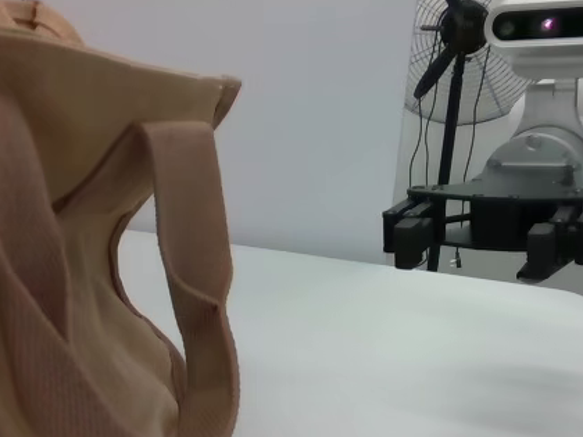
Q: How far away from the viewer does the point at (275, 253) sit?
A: 0.902 meters
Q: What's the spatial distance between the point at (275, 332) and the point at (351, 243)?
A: 0.269 meters
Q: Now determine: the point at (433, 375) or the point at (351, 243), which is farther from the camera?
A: the point at (351, 243)
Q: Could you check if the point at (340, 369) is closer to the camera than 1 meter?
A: yep
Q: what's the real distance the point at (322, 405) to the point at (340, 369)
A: 0.062 meters
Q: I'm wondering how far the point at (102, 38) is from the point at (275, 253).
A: 0.291 meters
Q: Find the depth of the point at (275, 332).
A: 0.667 meters
